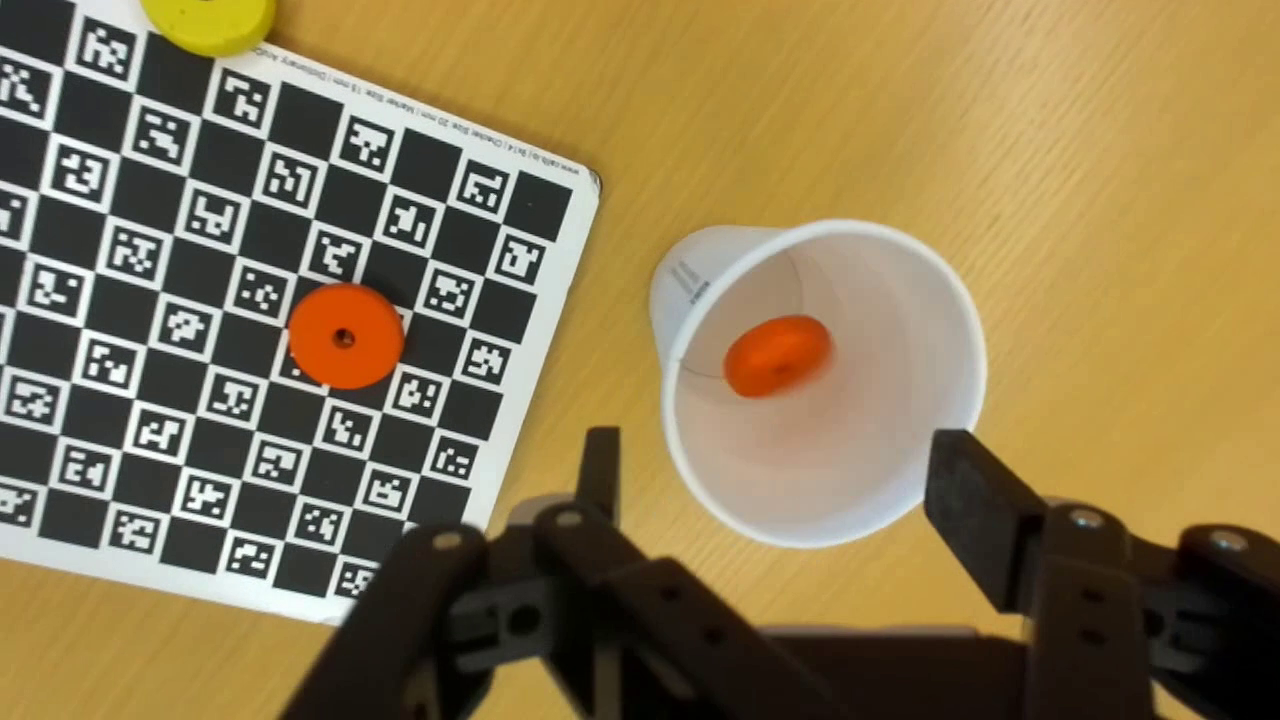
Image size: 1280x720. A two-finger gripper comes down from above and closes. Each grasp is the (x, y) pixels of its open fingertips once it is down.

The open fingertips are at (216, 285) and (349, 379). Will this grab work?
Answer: No

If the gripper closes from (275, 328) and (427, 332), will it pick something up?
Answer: Yes

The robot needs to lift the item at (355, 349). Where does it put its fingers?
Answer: [[281, 273], [418, 384]]

